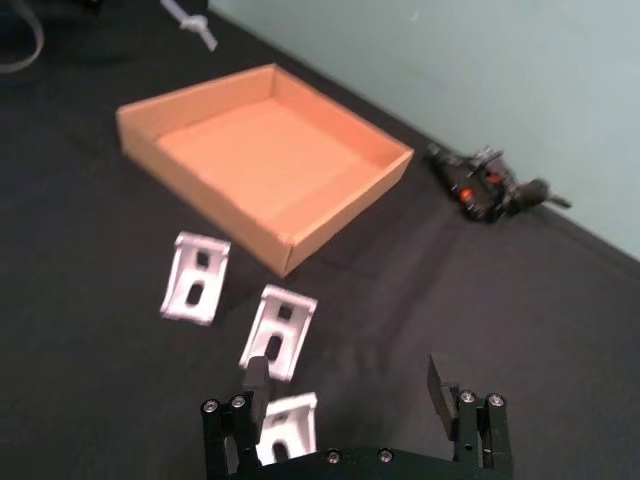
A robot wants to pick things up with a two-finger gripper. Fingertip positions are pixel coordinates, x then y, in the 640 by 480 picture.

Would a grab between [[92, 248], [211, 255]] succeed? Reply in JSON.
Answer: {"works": false, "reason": "slips"}

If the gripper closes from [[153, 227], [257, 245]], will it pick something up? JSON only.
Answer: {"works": false, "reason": "misses"}

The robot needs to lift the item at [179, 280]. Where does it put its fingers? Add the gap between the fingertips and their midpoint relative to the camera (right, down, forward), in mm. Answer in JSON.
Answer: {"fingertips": [[156, 274], [236, 289]], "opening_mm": 56, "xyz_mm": [-86, 29, 278]}

